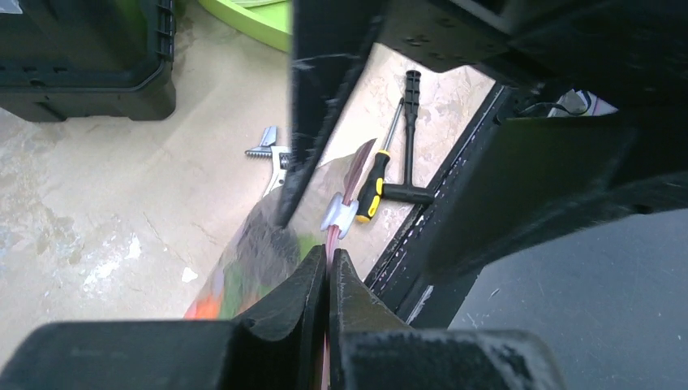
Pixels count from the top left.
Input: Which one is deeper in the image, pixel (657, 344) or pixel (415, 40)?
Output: pixel (657, 344)
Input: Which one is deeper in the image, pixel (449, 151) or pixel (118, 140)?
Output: pixel (449, 151)
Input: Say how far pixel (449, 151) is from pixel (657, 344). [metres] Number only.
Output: 0.413
